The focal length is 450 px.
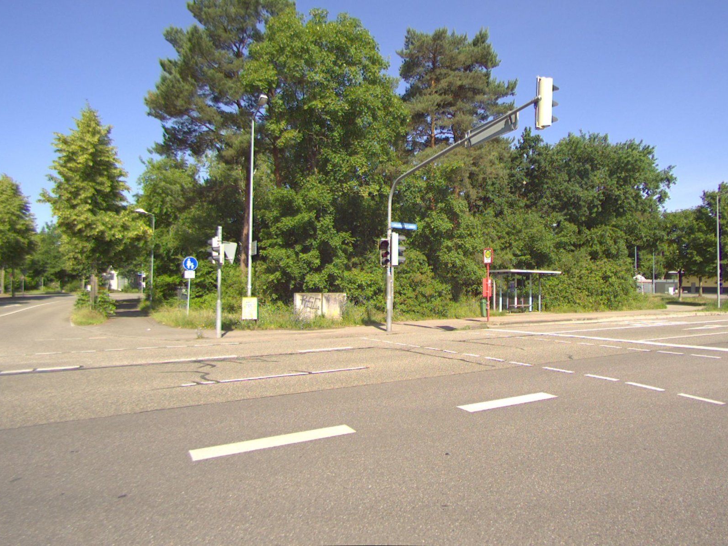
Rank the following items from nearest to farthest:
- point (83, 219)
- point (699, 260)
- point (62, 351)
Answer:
point (62, 351), point (83, 219), point (699, 260)

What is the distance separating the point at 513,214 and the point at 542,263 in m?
8.79

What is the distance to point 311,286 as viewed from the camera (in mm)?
20791

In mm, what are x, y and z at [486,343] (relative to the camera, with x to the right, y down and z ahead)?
(3037, 1667, 10987)

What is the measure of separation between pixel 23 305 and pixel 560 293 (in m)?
38.6

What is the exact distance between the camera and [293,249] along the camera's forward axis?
70.8 ft

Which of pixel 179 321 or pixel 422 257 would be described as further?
pixel 422 257

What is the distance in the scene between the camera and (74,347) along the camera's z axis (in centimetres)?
1133

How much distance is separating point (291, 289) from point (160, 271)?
19434 millimetres

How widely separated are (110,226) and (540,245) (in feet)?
84.5

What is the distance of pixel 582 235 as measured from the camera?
36.2 m

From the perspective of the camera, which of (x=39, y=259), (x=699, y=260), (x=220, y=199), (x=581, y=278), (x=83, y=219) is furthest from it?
(x=39, y=259)

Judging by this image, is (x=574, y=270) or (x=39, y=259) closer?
(x=574, y=270)

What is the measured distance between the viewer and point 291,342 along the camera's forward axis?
12147 millimetres

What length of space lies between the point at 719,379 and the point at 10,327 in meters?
21.1

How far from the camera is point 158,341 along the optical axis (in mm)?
12607

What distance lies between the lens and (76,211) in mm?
23447

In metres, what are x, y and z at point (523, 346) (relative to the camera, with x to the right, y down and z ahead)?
(3.67, 1.63, 10.18)

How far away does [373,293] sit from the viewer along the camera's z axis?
22.4 m

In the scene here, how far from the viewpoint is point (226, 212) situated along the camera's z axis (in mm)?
33248

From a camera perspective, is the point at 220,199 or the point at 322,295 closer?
the point at 322,295

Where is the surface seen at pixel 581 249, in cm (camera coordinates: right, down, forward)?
(1761, -182, 3586)

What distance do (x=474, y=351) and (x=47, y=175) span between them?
80.6 feet
